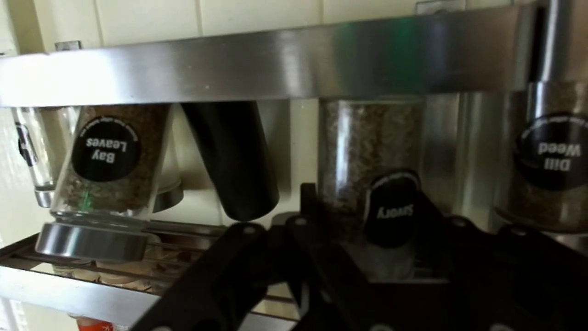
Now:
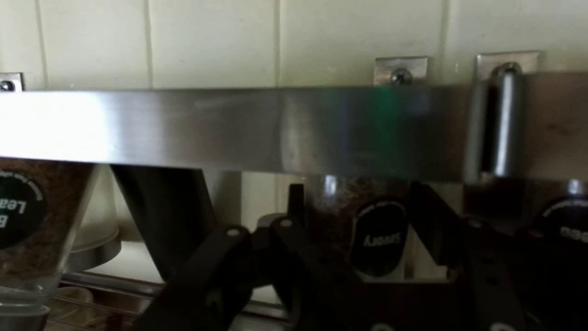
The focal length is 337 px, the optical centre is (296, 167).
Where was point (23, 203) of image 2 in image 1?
[124, 143]
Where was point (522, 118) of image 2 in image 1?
[565, 31]
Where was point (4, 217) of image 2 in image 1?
[112, 154]
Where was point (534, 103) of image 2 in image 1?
[577, 16]
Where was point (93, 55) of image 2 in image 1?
[146, 19]
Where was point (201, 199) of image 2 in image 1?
[260, 142]
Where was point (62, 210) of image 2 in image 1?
[151, 151]
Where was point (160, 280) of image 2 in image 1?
[218, 223]
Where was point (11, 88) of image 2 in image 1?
hidden
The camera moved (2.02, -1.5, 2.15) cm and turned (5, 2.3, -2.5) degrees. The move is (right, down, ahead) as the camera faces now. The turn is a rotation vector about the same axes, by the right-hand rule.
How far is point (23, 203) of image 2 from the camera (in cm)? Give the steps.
In image 1: (124, 143)
Lens distortion: small
With the camera's turn undone = (124, 143) rotated by (-5, -2.3, 2.5) degrees = (108, 164)
Disparity in x = 108 - 23 = 85 px
Pixels from centre = 108 - 296 = -188 px
Depth = (focal length * move right - pixels from centre * move ahead) / disparity = (337 * 2.02 - (-188) * 2.15) / 85 = (680.74 - (-404.2)) / 85 = 1084.94 / 85 = 12.8 cm
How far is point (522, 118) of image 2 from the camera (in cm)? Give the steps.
In image 1: (565, 31)
Lens distortion: small
With the camera's turn undone = (565, 31) rotated by (-5, -2.3, 2.5) degrees = (541, 78)
Disparity in y = 78 - 118 = -40 px
Pixels from centre = 78 - 167 = -89 px
Depth = (focal length * move down - pixels from centre * move ahead) / disparity = (337 * (-1.5) - (-89) * 2.15) / (-40) = (-505.5 - (-191.35)) / (-40) = -314.15 / (-40) = 7.9 cm
